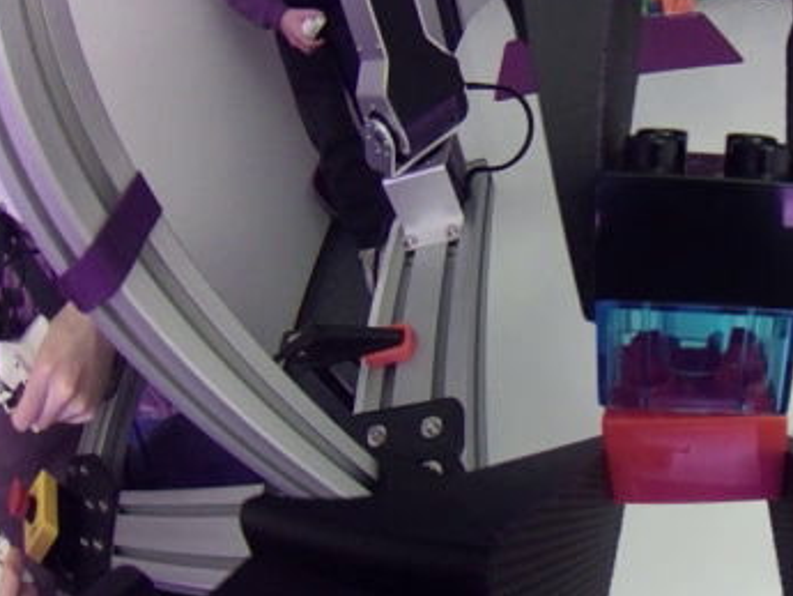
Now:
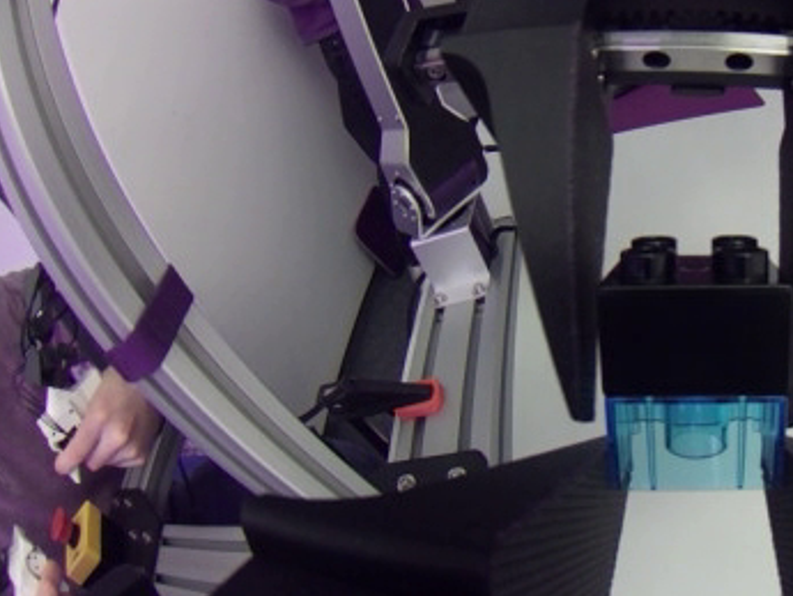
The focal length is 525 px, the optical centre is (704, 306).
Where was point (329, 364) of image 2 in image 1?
[284, 318]
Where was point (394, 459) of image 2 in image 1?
[361, 409]
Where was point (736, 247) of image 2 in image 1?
moved
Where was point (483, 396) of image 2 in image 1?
[458, 342]
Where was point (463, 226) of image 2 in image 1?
[438, 164]
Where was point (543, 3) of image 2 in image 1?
moved
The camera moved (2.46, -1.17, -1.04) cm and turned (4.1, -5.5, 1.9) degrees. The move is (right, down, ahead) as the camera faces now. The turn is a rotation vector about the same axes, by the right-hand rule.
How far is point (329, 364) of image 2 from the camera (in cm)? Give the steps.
Match in image 1: (284, 318)
Lens distortion: too large to triangulate
Estimated depth ≈ 131.3 cm
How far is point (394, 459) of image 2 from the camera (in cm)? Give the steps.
Match in image 1: (361, 409)
Lens distortion: too large to triangulate
Estimated depth ≈ 31.2 cm
